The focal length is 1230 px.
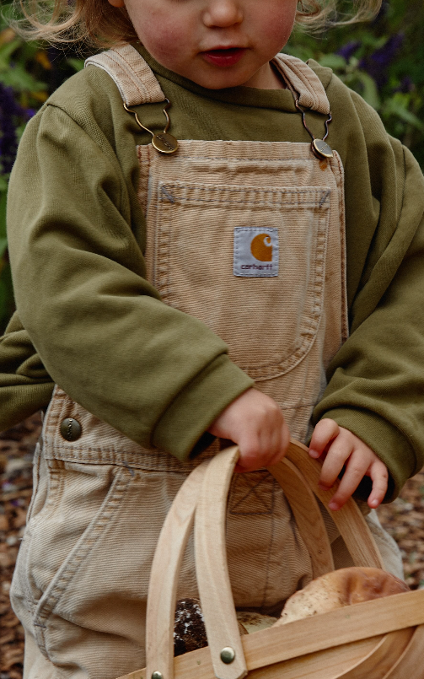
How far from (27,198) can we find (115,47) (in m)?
0.24

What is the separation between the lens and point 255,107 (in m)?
1.62

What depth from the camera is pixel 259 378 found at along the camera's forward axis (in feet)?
5.20

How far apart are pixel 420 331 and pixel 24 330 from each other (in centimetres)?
52

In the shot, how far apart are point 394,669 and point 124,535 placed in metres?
0.45

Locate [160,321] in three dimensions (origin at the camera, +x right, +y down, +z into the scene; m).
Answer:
(-0.06, -0.02, 1.40)

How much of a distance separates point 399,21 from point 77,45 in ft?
3.96

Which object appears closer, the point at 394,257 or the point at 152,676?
the point at 152,676

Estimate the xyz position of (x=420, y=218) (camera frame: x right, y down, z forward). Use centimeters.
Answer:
(29, -17, 170)

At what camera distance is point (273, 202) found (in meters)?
1.56

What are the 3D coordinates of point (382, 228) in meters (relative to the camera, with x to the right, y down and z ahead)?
(0.23, -0.15, 1.68)

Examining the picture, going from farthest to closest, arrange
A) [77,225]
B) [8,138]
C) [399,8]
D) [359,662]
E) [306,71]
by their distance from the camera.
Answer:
[399,8] > [8,138] > [306,71] > [77,225] > [359,662]

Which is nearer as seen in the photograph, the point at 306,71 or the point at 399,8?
the point at 306,71

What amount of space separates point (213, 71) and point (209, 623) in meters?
0.69

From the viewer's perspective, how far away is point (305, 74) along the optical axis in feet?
5.55

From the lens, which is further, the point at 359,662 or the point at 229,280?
the point at 229,280

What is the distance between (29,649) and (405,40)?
7.93ft

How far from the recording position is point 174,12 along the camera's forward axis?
1492 millimetres

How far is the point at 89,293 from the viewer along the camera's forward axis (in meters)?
1.40

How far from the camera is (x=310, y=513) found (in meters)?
1.58

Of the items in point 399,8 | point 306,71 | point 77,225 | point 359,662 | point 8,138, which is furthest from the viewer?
point 399,8

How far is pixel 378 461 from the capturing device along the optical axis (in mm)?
1536

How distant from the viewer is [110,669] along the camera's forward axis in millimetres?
1576
